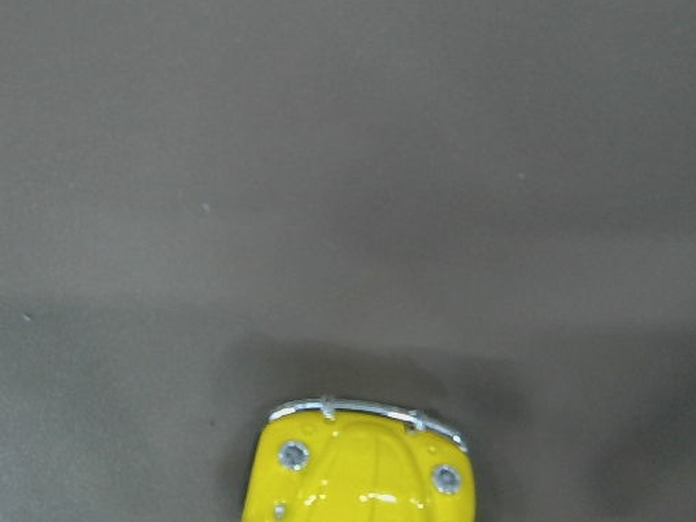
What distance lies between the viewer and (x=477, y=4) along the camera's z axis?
12.0cm

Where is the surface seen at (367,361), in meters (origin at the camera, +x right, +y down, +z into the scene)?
(0.004, 0.022, 0.144)

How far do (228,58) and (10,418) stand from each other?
96mm

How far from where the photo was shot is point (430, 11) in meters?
0.120

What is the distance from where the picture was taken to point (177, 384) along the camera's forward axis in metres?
0.143

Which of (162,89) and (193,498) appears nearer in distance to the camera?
(162,89)

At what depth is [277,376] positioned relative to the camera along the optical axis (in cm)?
14.4

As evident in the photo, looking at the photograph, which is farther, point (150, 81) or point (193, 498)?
point (193, 498)

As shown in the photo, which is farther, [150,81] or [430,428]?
[430,428]

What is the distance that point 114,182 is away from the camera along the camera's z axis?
0.418 ft

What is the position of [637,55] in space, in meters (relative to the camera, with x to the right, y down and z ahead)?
(0.056, -0.040, 0.125)

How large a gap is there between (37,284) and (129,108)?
44 millimetres

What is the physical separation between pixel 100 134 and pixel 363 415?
0.264 feet

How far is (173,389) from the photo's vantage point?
0.144m

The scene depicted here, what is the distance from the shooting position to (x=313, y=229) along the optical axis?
13.3 cm

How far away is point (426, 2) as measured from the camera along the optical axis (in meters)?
0.119

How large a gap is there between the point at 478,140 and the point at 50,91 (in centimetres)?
8.5

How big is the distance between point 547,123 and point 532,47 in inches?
0.61

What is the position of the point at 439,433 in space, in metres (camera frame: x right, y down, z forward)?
(0.020, 0.038, 0.143)

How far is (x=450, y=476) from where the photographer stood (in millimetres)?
135
